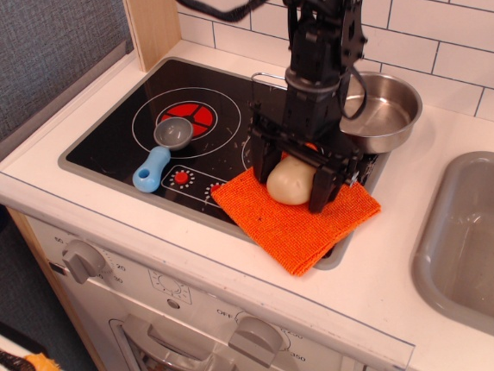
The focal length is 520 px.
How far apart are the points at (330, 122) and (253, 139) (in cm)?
6.4
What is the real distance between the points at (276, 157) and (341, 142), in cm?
7.7
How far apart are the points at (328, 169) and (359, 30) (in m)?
0.102
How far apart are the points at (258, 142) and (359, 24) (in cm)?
12.6
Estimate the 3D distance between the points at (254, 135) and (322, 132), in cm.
5.7
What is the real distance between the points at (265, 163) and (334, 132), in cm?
7.0
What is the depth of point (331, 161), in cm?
39.3
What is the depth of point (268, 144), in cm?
42.6
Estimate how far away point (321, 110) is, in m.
0.379
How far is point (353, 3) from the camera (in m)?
0.330
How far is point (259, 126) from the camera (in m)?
0.421
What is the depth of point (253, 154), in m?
0.432
